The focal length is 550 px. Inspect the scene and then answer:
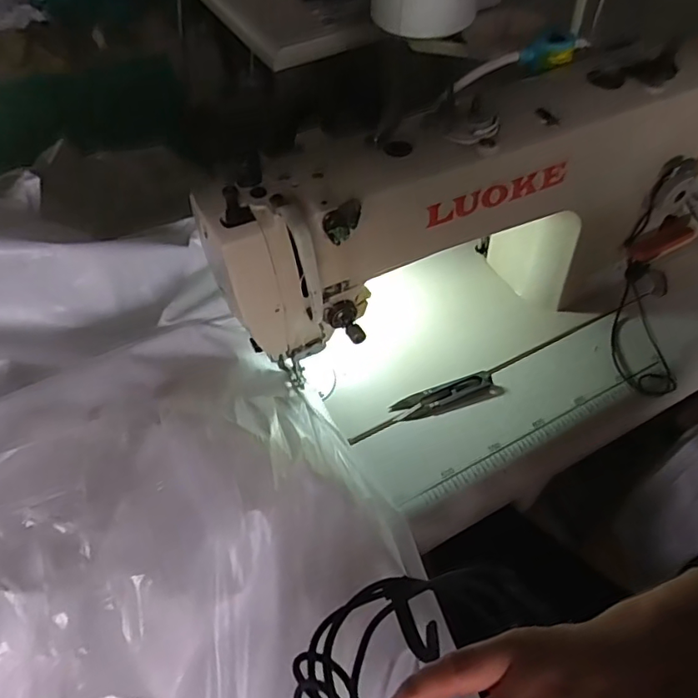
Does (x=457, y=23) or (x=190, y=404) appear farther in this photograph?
(x=457, y=23)

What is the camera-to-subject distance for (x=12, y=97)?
233.5 centimetres

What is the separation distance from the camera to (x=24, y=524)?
0.337 metres

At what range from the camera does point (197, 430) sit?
39.4 cm

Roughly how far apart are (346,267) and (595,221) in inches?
11.83

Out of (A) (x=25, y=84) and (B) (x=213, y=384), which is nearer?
(B) (x=213, y=384)

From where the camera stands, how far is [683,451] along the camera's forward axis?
2.298 feet

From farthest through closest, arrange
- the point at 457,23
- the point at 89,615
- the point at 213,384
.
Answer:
the point at 457,23, the point at 213,384, the point at 89,615

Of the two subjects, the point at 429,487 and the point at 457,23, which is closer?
the point at 429,487

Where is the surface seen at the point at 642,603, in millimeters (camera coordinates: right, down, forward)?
(145, 126, 259)

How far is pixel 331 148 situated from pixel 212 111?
2.256m

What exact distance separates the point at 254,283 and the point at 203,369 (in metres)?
0.126

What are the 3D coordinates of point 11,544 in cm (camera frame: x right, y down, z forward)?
(-19.8, 11.5, 33.2)

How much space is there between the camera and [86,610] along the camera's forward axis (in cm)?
31.5

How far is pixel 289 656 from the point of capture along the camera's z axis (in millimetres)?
358

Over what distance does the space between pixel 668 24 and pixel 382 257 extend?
0.960m

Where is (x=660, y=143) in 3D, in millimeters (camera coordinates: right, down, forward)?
(285, -188, 492)

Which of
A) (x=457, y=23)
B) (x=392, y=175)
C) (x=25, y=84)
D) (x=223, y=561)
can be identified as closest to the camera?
(x=223, y=561)

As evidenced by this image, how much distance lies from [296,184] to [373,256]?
76 mm

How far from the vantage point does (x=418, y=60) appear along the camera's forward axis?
0.969 metres

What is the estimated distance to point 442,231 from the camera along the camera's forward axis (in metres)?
0.434

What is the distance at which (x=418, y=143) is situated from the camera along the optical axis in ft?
1.316

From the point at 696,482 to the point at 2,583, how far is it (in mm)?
760
